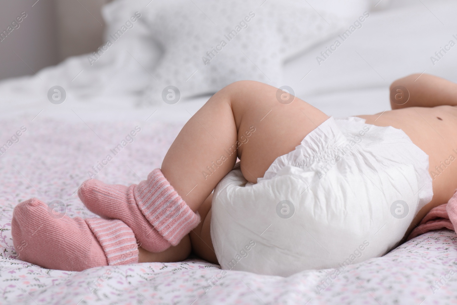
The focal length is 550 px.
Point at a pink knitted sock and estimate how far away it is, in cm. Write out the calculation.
Location: (69, 239)
Edges: (12, 229), (137, 251)
Size in pixels = √((137 − 12)² + (251 − 229)²) = 127 px
True size ≈ 10.9 cm
Distance from the camera = focal length × true size / size in pixels = 550 × 10.9 / 127 = 47.2 cm
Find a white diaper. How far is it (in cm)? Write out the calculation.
Location: (322, 201)
Edges: (214, 243), (428, 161)
Size in pixels = √((428 − 214)² + (243 − 161)²) = 229 px
True size ≈ 19.6 cm
Distance from the camera = focal length × true size / size in pixels = 550 × 19.6 / 229 = 47.1 cm
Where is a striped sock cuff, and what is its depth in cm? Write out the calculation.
Location: (165, 207)
Edges: (145, 181), (185, 235)
Size in pixels = √((185 − 145)² + (235 − 181)²) = 67 px
True size ≈ 6.0 cm
Distance from the camera = focal length × true size / size in pixels = 550 × 6.0 / 67 = 49.3 cm
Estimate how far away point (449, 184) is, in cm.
56.4
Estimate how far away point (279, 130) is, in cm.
49.6
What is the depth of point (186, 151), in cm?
49.9
